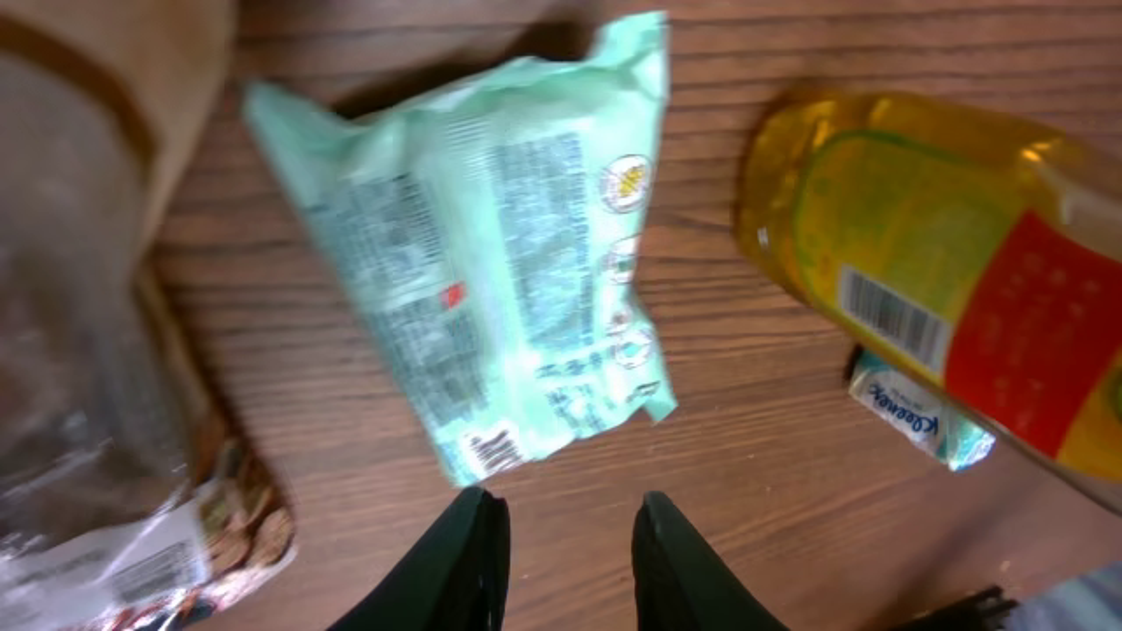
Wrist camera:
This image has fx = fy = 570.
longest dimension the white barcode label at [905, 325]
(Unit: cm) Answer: 3.0 cm
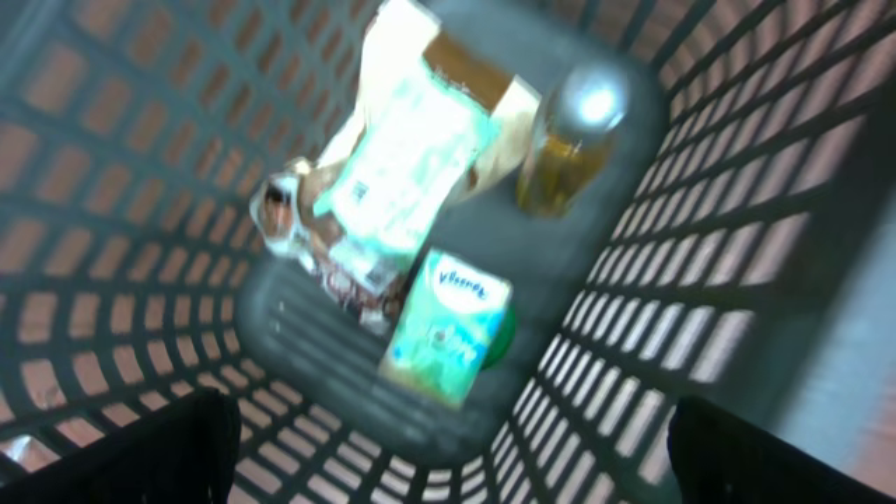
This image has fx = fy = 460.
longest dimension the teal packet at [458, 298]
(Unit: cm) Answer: 7.1 cm
